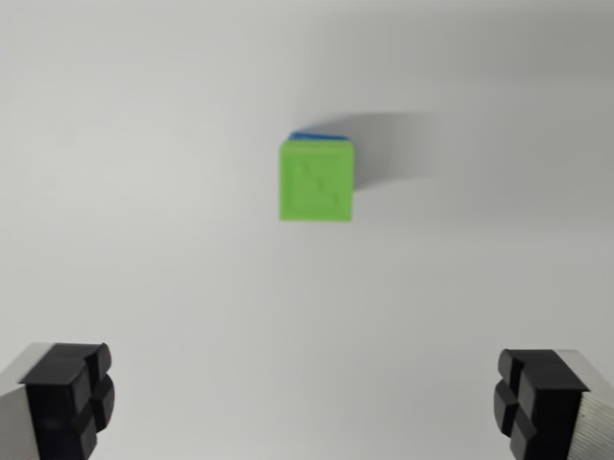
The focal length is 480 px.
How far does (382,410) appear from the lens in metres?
0.52

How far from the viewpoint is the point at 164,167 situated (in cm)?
45.4

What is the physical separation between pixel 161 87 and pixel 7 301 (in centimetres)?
27.2

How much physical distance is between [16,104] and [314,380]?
1.276 ft

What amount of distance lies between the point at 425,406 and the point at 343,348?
0.366 ft

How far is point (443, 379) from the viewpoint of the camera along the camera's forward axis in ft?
1.68

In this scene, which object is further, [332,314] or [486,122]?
[332,314]

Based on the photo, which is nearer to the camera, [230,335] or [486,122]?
[486,122]

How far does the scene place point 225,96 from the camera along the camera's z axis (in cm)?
43.4

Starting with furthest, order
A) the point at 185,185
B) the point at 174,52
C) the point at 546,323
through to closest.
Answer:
the point at 546,323 > the point at 185,185 > the point at 174,52

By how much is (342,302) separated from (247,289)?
0.316 ft

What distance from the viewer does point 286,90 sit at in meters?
0.43

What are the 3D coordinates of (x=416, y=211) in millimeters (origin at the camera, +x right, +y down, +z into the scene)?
(97, -19, 461)

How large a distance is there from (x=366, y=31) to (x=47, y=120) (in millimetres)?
296

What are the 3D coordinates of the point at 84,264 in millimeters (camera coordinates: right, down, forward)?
(-227, 32, 483)

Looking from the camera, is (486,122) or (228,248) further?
(228,248)

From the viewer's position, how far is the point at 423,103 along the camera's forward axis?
1.420ft

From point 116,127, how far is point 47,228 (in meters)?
0.12

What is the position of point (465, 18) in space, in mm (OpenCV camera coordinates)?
(128, -180, 412)

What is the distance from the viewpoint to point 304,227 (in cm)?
46.7

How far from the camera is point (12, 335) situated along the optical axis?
1.662 feet

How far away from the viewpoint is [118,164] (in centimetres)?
45.3

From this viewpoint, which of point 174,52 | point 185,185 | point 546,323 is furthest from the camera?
point 546,323
